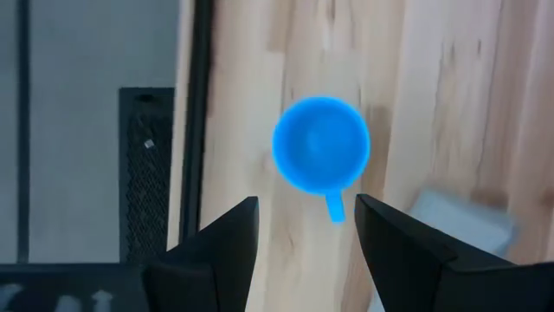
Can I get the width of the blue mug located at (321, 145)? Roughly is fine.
Somewhere near 9 cm.
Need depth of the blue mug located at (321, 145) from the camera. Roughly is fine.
34 cm from the camera.
